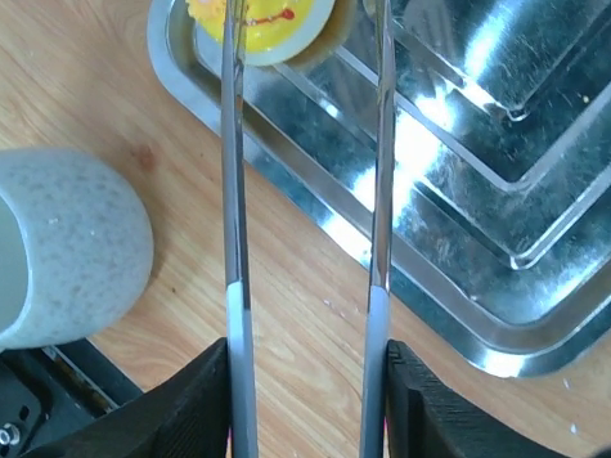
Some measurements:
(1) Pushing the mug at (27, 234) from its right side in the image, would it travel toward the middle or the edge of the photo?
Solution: the edge
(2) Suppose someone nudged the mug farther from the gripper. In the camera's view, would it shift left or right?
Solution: left
